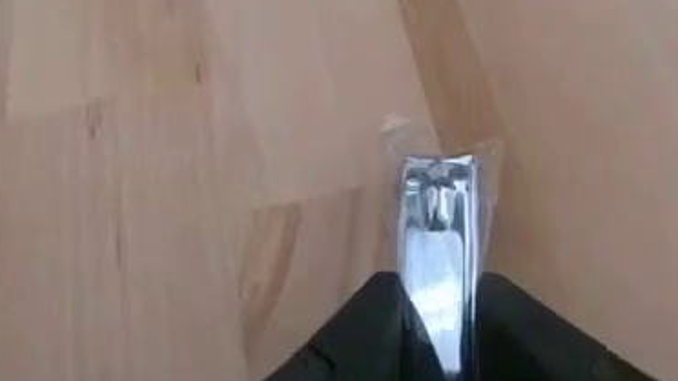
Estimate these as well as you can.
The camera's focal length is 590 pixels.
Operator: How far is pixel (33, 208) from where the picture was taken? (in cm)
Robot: Around 11.5 cm
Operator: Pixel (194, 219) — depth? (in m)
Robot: Around 0.112 m
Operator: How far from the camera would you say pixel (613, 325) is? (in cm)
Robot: Around 10.0 cm
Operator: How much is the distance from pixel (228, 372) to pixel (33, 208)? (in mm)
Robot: Around 49 mm
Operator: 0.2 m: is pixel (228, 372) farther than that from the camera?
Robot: Nope
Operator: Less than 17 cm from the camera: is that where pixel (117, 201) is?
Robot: Yep
